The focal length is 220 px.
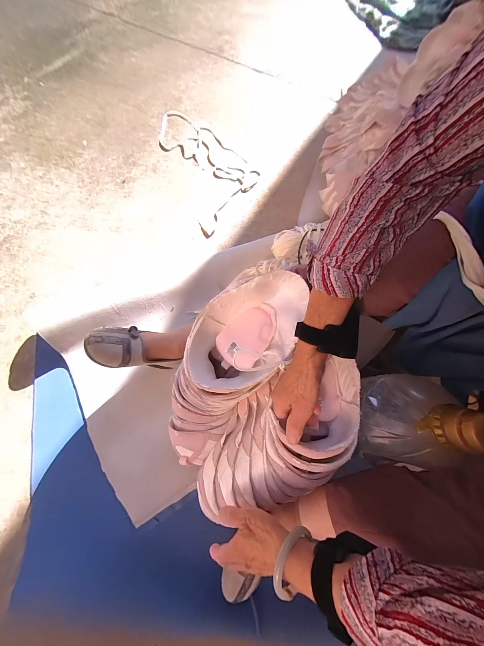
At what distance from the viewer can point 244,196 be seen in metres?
0.82

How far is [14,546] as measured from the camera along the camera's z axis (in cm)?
46.0

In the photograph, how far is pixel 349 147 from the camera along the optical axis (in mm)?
771

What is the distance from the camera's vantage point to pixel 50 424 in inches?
21.17

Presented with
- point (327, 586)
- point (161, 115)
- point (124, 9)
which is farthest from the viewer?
point (124, 9)

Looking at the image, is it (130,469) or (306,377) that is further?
(130,469)

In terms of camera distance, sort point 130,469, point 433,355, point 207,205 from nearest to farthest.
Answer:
point 433,355 < point 130,469 < point 207,205

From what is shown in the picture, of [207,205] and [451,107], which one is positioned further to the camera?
[207,205]

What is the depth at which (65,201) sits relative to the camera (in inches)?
30.80

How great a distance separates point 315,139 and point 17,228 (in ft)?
3.63

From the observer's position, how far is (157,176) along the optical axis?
827 mm

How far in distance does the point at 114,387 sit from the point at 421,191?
2.102ft

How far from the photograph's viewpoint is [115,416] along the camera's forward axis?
525 mm

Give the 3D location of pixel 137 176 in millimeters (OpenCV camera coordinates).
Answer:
(-382, -538, 826)

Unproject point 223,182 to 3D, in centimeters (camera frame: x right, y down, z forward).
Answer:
(-6.6, -52.8, 84.0)

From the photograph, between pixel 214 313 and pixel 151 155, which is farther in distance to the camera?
pixel 151 155

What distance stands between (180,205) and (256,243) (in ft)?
1.03

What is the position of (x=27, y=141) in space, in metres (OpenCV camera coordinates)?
(-0.838, -0.711, 0.887)

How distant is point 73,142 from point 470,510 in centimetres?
144.8

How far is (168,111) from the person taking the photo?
101.0cm

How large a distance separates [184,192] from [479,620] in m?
1.00

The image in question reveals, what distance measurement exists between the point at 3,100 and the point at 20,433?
1.45m

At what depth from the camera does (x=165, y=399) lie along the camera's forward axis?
1.739ft
